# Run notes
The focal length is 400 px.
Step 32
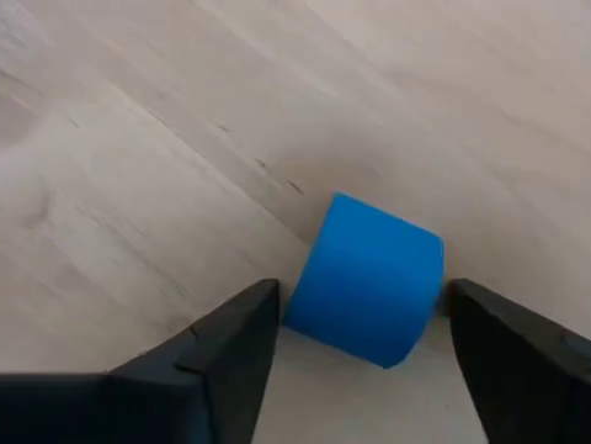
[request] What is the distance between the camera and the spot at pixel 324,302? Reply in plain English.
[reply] I'd say 3.2 in.
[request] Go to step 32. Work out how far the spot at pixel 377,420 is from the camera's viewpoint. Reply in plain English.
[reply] Around 4.0 in.
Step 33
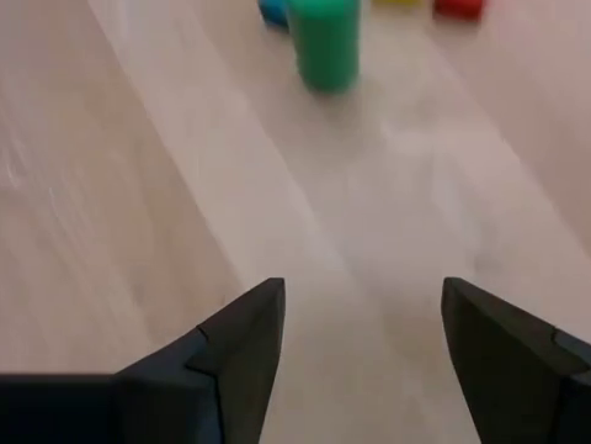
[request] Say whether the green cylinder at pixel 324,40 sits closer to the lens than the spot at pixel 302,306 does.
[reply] Yes
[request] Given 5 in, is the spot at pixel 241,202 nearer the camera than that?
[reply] No
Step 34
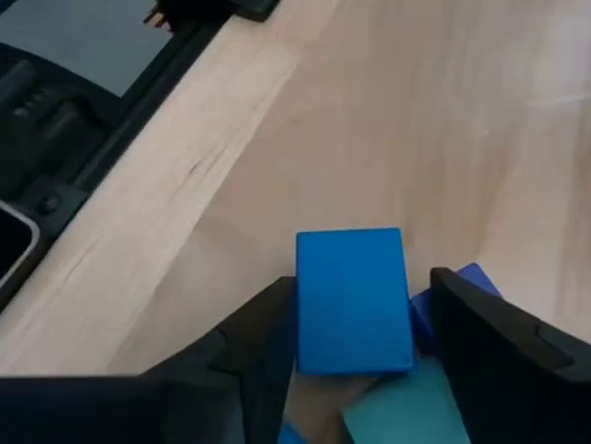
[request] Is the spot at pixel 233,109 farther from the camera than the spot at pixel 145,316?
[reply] Yes
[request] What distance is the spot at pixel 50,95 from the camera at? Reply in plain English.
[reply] The camera is 5.7 in from the spot at pixel 50,95.
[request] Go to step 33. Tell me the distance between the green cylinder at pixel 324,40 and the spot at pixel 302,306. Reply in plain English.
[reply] roughly 4.4 in
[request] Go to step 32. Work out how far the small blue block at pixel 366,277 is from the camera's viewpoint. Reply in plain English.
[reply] Around 3.2 in.
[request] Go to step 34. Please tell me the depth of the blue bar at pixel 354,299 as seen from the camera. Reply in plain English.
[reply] I'd say 3.6 in.
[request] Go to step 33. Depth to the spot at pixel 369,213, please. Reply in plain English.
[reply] I'd say 7.2 in.
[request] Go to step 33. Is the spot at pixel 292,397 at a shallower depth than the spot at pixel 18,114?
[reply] Yes
